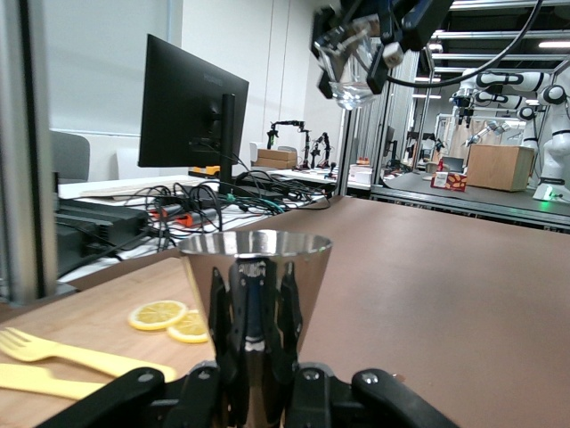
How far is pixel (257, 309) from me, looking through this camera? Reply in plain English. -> Pixel (257, 309) is at a depth of 9.4 cm.
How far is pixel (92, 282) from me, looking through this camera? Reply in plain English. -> Pixel (92, 282) is at a depth of 44.5 cm.
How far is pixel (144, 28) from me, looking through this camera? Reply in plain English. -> Pixel (144, 28) is at a depth of 261.9 cm.
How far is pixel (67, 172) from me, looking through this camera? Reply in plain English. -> Pixel (67, 172) is at a depth of 182.3 cm.
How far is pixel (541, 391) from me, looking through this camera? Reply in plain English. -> Pixel (541, 391) is at a depth of 33.0 cm.
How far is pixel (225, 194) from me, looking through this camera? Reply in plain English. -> Pixel (225, 194) is at a depth of 110.2 cm.
